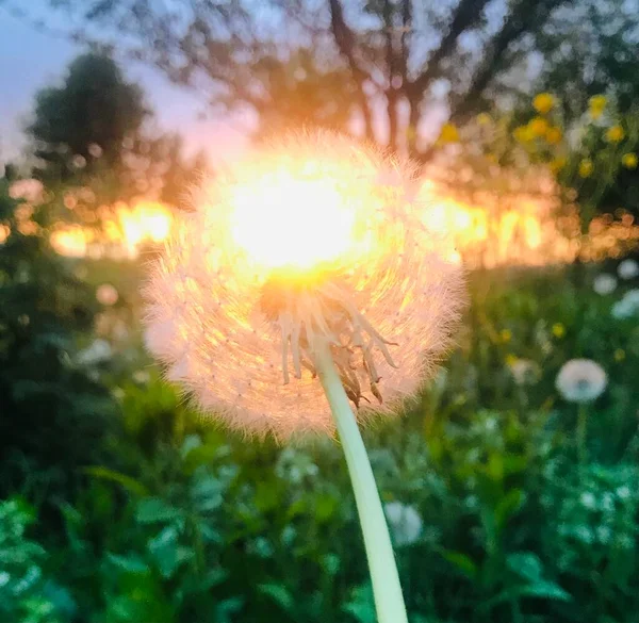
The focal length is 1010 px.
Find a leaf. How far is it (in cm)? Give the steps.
Location: (117, 479)
Edge pixels: (84, 468), (148, 491)
Span in the image = √((148 - 84)² + (491 - 468)²) = 68 px
Real span ≈ 6.1 cm
Depth = focal length · real span / span in the image = 1010 · 6.1 / 68 = 90.6 cm
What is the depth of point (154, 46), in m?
1.395
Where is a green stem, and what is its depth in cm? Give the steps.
Location: (582, 435)
Edge pixels: (582, 465), (583, 405)
Span in the image = √((583 - 582)² + (465 - 405)²) = 60 px
Real span ≈ 5.9 cm
Depth = focal length · real span / span in the image = 1010 · 5.9 / 60 = 99.3 cm
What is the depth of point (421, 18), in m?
1.278
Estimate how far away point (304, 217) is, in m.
0.608
